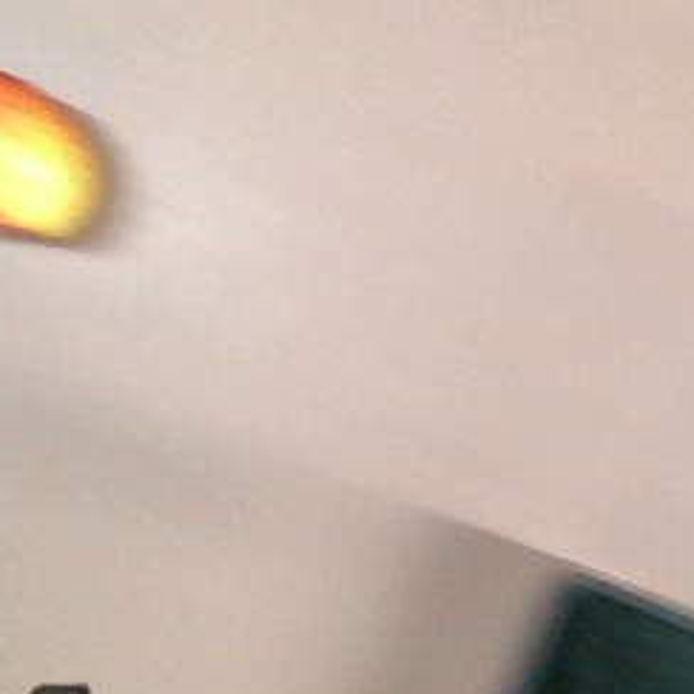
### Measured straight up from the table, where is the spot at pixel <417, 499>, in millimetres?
0mm

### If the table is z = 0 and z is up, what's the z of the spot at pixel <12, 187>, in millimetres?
39mm

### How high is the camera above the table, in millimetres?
456mm

